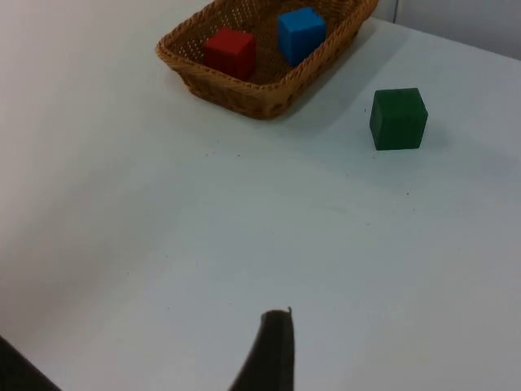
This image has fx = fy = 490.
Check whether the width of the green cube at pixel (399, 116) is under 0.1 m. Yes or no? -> Yes
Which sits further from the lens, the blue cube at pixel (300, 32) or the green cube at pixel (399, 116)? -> blue cube
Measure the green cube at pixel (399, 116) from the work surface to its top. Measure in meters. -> 0.051
